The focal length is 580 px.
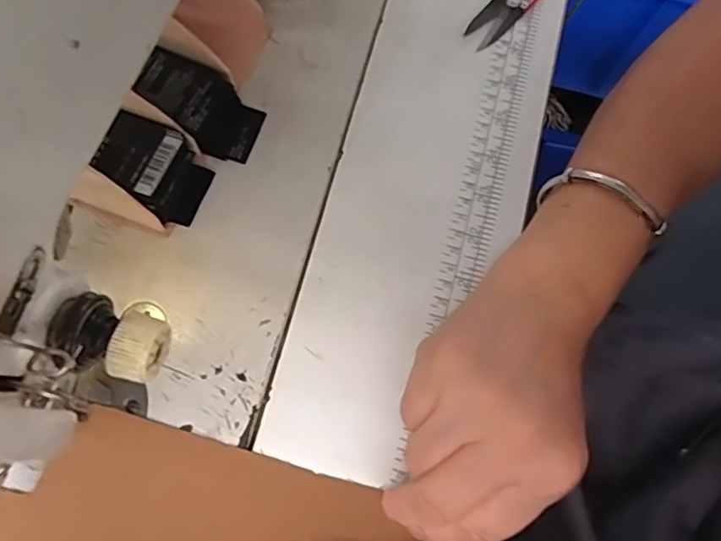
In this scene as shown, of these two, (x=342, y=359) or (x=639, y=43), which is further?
(x=639, y=43)

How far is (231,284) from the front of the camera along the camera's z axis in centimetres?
31.2

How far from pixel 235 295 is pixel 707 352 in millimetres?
385

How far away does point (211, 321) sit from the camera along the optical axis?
1.006ft

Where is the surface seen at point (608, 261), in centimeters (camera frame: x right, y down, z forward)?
(11.4, -0.4, 26.4)

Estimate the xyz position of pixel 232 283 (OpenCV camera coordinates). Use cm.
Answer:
(-6.9, 0.7, 31.2)

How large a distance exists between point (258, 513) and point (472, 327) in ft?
0.457

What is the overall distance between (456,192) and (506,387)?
137 millimetres

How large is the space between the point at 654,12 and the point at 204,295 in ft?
1.536

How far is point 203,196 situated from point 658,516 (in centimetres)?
35.3

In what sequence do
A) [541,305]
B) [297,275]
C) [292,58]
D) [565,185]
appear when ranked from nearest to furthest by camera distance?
[541,305]
[565,185]
[297,275]
[292,58]

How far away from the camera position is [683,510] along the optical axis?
377 mm

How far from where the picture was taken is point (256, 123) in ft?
1.098

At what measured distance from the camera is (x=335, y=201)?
1.066 ft

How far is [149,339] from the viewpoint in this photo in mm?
175

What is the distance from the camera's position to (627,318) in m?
0.487

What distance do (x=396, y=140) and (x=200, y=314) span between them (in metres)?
0.148

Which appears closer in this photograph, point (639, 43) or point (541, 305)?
point (541, 305)

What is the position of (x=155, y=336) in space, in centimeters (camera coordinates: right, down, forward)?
(-6.2, 2.0, 17.7)

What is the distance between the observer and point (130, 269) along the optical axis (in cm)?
31.3

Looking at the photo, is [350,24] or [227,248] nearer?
[227,248]

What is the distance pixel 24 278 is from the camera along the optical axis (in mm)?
158

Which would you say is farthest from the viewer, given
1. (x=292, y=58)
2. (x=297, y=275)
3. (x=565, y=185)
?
(x=292, y=58)
